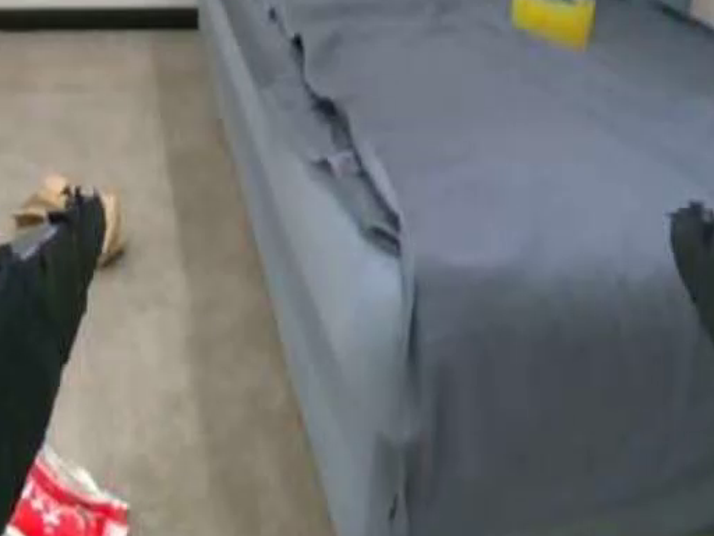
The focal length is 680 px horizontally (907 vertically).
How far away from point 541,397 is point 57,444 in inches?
21.80

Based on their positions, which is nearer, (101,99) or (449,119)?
(449,119)

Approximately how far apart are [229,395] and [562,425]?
18.10 inches

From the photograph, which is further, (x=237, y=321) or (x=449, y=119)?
(x=237, y=321)

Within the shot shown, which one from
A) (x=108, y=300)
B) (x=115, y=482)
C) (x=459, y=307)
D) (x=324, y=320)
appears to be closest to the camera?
(x=459, y=307)

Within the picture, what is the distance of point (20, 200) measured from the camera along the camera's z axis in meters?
1.149

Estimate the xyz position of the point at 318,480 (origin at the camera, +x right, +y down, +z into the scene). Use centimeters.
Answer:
(-4.5, 18.5, 80.2)

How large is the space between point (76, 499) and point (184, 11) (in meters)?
1.362

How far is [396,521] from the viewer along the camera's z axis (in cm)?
55.8

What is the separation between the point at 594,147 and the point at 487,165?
141 millimetres

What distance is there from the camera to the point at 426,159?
24.52 inches

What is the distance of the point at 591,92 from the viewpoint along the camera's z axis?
0.831 metres

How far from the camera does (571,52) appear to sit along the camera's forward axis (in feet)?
3.064

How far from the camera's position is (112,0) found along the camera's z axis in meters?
1.779

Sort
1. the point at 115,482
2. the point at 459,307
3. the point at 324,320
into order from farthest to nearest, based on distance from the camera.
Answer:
1. the point at 115,482
2. the point at 324,320
3. the point at 459,307

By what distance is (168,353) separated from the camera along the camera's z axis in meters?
0.924

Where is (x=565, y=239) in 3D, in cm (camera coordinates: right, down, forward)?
(16.9, -1.8, 55.9)

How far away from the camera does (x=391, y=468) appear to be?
0.606m

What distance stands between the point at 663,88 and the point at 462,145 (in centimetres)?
36.3

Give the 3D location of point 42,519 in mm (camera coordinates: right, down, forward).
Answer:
(-324, 194, 695)

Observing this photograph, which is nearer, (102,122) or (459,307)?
(459,307)

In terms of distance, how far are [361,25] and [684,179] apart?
42.2 cm

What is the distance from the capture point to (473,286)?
0.510 metres
